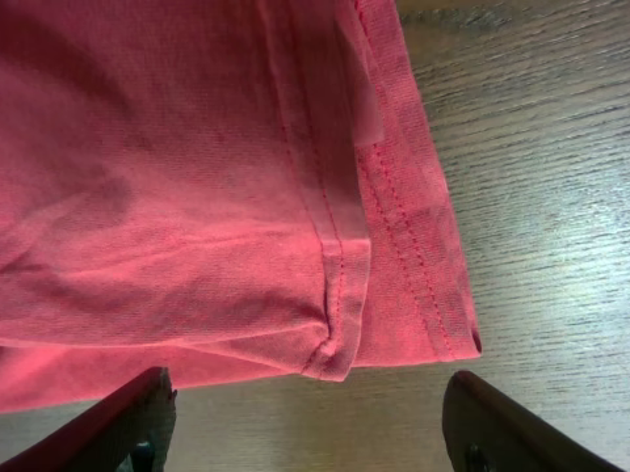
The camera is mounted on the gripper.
[request] In this picture, how far from the camera is the point at (112,324), in m? Tell me briefly.
[reply] Estimated at 0.151m.
[request] The point at (534,404) closer than the point at (315,58)?
[reply] nope
[request] Does the point at (561,357) sit beyond the 0.2m mark from the camera?
[reply] nope
